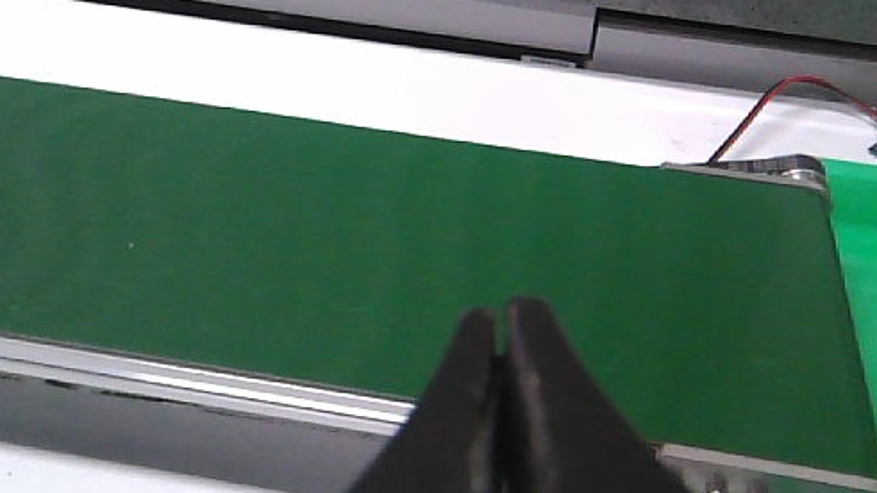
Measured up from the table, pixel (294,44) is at 0 millimeters.
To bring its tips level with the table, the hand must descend 239 millimeters.
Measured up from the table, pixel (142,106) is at 69 millimeters.
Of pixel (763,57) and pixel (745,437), pixel (763,57) is lower.
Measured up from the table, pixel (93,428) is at 21 millimeters.
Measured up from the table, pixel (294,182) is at 69 millimeters.
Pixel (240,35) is 0 millimeters above the table.
